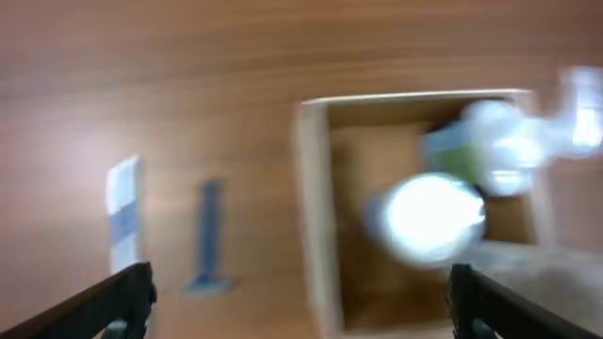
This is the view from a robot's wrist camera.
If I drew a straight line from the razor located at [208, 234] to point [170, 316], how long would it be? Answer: 9.0 centimeters.
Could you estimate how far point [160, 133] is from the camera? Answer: 32.4 centimeters.
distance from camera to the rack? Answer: I can't spot any rack.
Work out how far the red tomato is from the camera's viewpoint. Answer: I can't find the red tomato in this picture.
